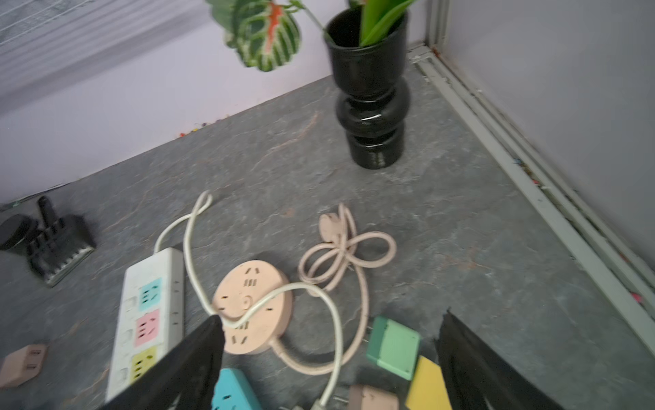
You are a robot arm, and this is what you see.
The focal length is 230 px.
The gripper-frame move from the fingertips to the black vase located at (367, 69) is 2 inches to the right, 4 inches up and 8 inches forward.
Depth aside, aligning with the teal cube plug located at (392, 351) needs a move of 2 inches to the right and 5 inches down.
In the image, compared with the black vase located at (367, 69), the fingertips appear lower.
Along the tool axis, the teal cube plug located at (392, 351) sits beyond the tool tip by 3 inches.
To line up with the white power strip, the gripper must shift left.
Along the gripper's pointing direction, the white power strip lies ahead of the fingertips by 6 inches.
